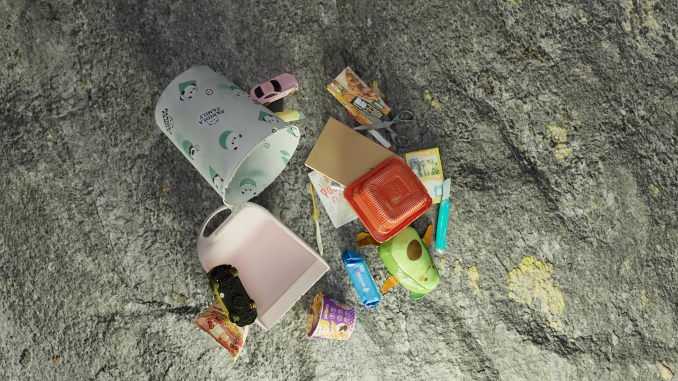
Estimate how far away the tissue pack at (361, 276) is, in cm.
121.2
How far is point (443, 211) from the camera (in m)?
1.23
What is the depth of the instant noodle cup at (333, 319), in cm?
121.2
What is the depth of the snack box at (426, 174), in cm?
123.5
